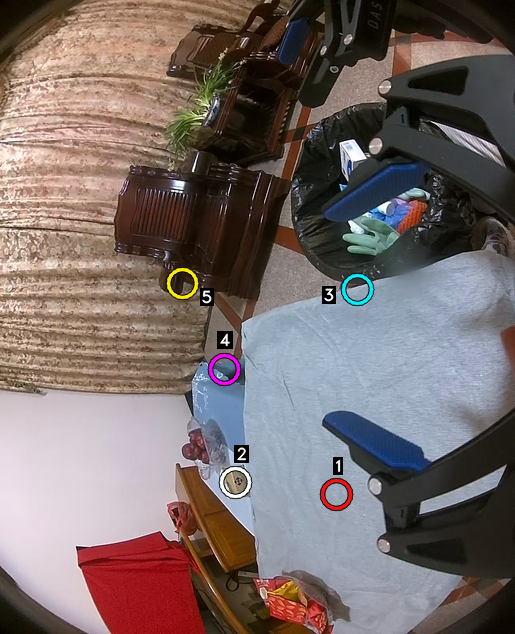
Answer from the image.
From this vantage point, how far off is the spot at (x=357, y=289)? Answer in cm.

Roughly 34.7 centimeters.

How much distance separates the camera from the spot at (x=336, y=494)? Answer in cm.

Roughly 37.3 centimeters.

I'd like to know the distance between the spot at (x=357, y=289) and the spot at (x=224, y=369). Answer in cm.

Roughly 101.5 centimeters.

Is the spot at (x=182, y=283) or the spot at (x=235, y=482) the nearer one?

The spot at (x=235, y=482).

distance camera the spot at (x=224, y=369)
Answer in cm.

Roughly 124.8 centimeters.

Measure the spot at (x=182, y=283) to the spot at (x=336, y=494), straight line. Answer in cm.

Roughly 130.9 centimeters.

